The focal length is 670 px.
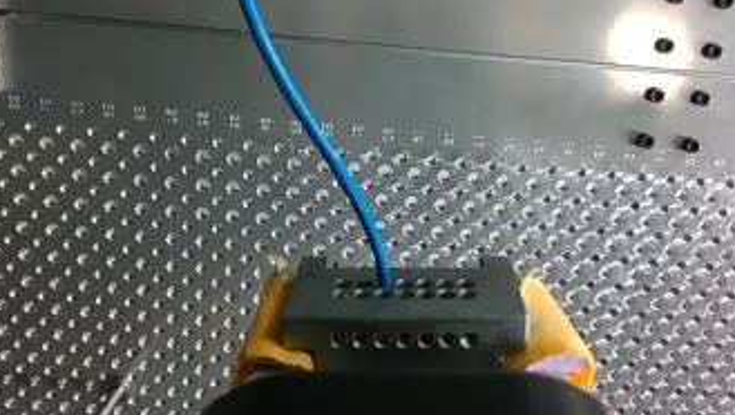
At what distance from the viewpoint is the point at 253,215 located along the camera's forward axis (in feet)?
1.503

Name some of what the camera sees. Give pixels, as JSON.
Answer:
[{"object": "grey connector block", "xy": [405, 295]}, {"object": "cable", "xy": [298, 112]}]

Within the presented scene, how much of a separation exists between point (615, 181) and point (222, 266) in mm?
274

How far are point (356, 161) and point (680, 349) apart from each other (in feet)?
0.891

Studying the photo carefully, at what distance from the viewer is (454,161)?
44.2cm

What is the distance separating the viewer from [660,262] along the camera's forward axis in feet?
1.510

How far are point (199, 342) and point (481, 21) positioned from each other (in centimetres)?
29.7

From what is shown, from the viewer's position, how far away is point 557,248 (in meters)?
0.459

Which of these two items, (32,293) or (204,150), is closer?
(204,150)

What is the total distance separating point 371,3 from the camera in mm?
413

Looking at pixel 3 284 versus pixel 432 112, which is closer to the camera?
pixel 432 112

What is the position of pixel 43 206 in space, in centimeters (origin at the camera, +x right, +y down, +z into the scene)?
(-21.6, -0.1, 46.0)

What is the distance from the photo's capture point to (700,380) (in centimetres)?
48.9

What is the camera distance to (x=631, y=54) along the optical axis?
0.417 m

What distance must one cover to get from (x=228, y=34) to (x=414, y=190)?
15.4cm

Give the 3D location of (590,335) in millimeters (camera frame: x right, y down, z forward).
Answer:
(161, 93, 480)

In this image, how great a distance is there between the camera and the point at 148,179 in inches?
17.82

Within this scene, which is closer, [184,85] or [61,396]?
[184,85]
